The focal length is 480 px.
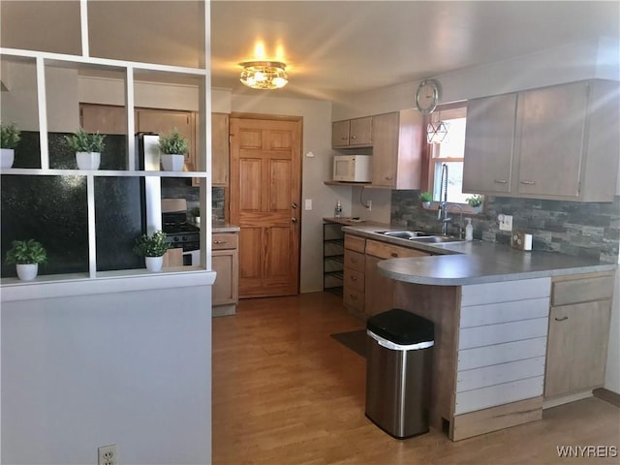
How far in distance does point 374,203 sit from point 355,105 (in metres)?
1.17

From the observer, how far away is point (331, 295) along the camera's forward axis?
5.92 meters

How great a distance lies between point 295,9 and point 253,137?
3.14 m

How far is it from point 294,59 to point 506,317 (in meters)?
2.41

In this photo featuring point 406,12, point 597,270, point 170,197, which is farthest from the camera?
point 170,197

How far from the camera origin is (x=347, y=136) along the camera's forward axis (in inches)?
223

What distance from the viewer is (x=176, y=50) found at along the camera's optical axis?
11.6 ft

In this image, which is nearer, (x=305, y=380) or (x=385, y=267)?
(x=385, y=267)

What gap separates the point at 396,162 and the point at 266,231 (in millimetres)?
1867

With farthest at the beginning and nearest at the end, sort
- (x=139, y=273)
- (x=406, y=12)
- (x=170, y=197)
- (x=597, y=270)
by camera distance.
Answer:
(x=170, y=197) → (x=597, y=270) → (x=406, y=12) → (x=139, y=273)

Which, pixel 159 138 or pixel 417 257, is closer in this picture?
pixel 159 138

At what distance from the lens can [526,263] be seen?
124 inches

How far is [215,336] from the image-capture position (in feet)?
14.5

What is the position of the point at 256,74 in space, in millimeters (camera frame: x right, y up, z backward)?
(-426, 1254, -3770)

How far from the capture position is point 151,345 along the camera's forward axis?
209 cm

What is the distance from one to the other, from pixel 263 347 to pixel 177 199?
2.11m

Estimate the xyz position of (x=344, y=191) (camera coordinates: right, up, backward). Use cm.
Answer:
(44, 53, -616)

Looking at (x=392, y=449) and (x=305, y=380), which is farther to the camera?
(x=305, y=380)

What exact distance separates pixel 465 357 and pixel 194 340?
156 cm

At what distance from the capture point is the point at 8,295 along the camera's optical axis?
1.82 m

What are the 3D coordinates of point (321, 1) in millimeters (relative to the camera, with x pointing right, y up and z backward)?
(57, 1183, -2438)

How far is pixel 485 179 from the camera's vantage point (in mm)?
3797

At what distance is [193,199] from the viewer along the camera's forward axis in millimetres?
5441
